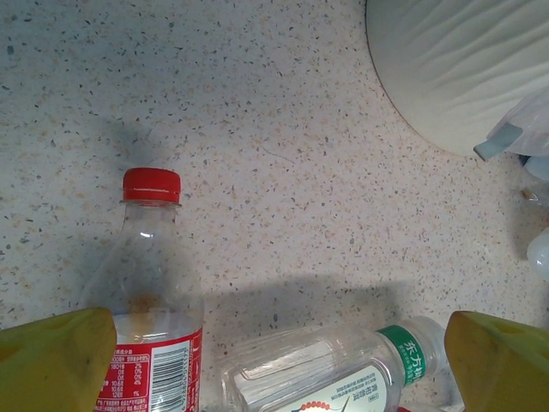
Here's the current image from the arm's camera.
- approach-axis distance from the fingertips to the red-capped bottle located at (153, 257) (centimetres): 8
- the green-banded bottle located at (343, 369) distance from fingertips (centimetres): 12
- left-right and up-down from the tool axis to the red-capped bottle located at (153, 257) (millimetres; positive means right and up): (-67, -32)
